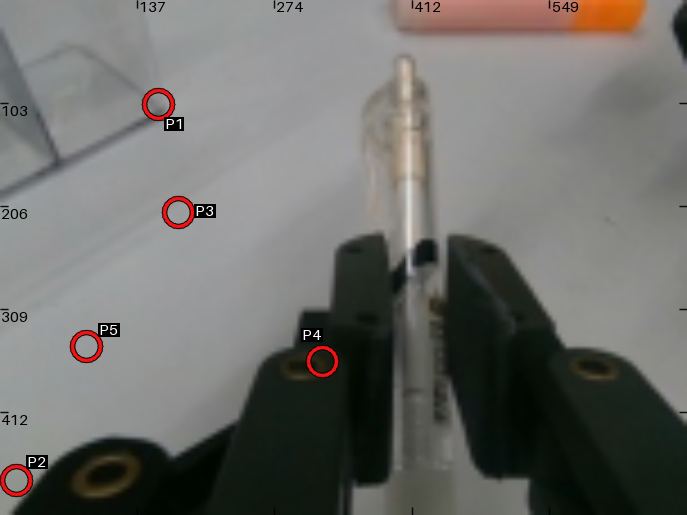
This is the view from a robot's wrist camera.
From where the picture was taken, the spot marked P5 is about 5.8 in away.
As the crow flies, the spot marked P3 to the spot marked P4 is 4.7 in.
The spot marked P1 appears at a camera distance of 8.0 in.
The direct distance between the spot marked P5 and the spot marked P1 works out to 3.8 in.
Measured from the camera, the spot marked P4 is 2.8 in away.
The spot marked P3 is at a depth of 7.0 in.
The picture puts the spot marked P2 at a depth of 4.9 in.
